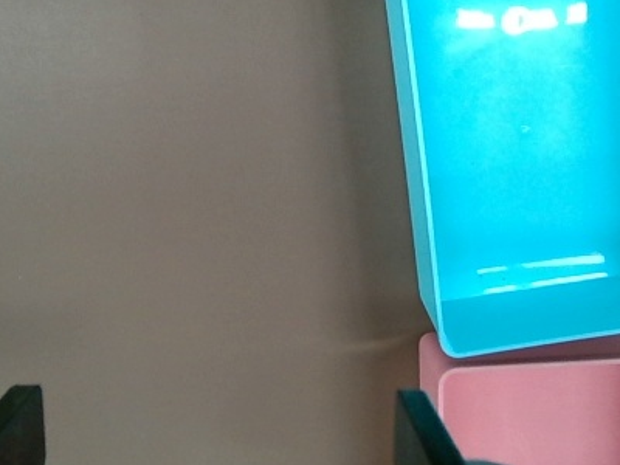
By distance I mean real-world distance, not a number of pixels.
point-to-point distance point <56, 30>–point <439, 55>: 34.3 centimetres
point <55, 340> distance from lens: 56.0 centimetres
camera range to point <199, 214>: 54.8 centimetres
point <382, 120> ↔ point <44, 233> distance: 32.8 centimetres
range point <199, 214> to point <104, 265>: 10.1 centimetres
camera-to-point <104, 265> distance: 55.0 centimetres
point <439, 55> range from camera: 53.6 centimetres
viewer distance to point <56, 30>: 50.6 centimetres
